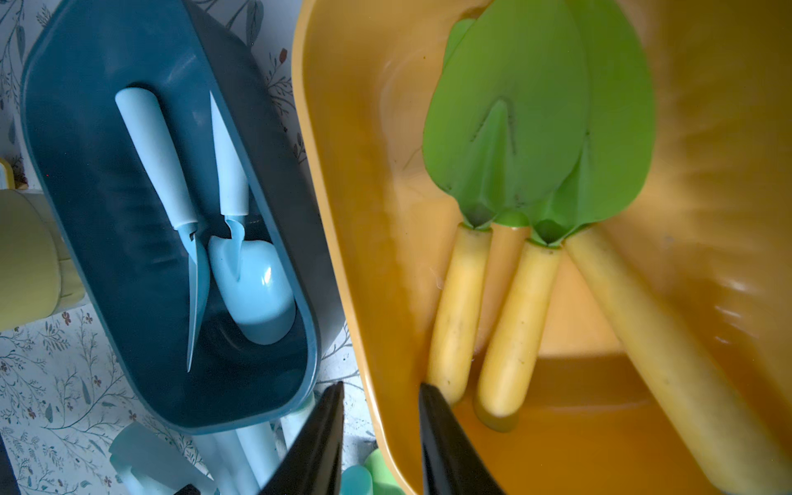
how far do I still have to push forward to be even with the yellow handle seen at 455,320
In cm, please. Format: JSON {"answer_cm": 5}
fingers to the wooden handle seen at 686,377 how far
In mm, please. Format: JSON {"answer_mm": 116}
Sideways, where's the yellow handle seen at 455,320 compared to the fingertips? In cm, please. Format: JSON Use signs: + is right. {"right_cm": 4}
